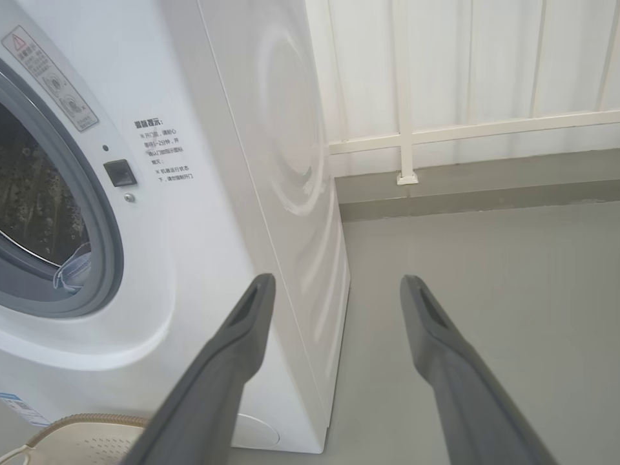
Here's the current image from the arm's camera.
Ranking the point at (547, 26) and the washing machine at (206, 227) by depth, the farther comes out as the point at (547, 26).
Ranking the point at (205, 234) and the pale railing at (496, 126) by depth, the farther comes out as the pale railing at (496, 126).
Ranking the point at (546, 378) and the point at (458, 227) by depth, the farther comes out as the point at (458, 227).
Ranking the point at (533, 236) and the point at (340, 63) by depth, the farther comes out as the point at (340, 63).
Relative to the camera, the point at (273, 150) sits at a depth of 33.6cm.
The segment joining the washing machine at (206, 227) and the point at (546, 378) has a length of 55.9cm.
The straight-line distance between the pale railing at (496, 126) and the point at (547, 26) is 26.6cm.
